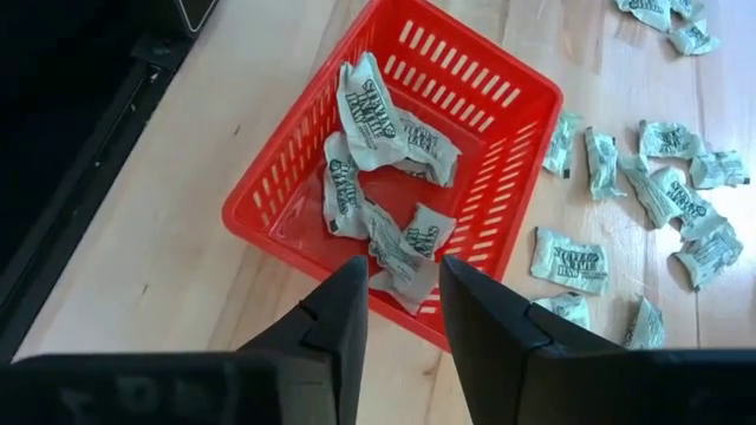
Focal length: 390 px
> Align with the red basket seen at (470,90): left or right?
right
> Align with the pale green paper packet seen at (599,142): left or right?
right
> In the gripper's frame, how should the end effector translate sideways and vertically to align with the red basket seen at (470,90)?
right by 1.8 in and up by 1.7 in
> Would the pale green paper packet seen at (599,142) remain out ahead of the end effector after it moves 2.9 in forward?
yes
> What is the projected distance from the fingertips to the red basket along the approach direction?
5.5 in
